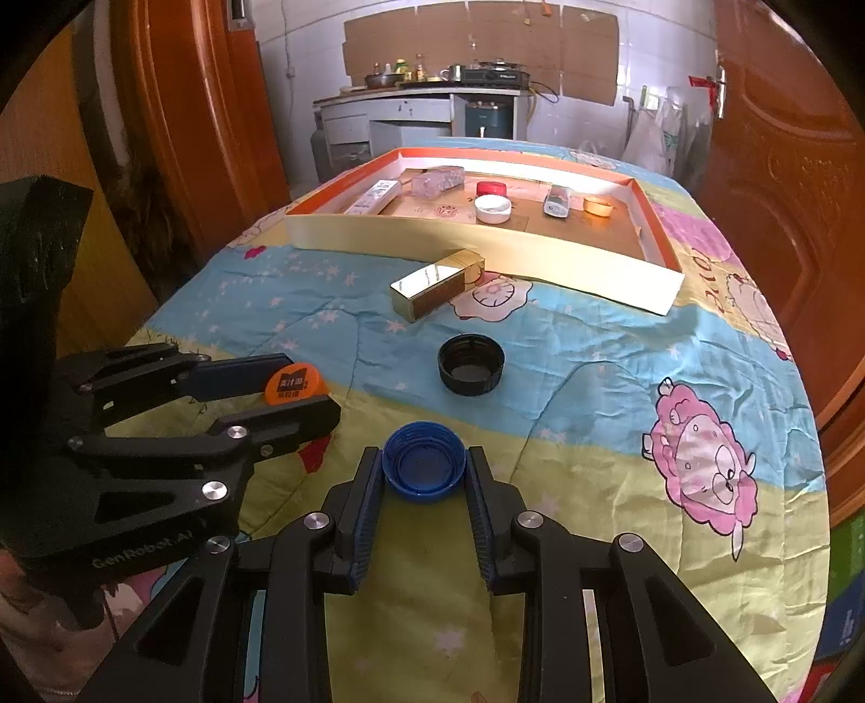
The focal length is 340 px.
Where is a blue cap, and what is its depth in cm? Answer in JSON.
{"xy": [423, 468], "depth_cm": 12.1}
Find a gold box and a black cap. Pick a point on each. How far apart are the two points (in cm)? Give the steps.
Gold box: at (437, 283), depth ≈ 18.4 cm
Black cap: at (471, 364), depth ≈ 15.6 cm
Difference across the image ≈ 4.8 cm
Depth difference = 18.4 − 15.6 = 2.8 cm
Distance = √(difference across the image² + depth difference²) = √(4.8² + 2.8²) = 5.6 cm
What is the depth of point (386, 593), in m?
0.10
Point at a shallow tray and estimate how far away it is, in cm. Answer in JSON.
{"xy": [487, 243], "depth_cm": 19.7}
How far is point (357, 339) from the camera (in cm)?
18.0
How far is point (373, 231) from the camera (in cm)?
22.1
